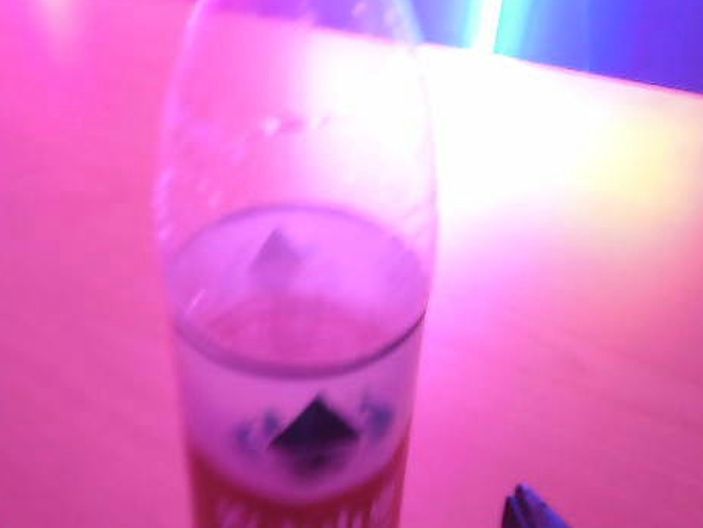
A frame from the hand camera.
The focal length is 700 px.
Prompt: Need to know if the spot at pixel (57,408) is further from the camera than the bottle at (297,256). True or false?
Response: True

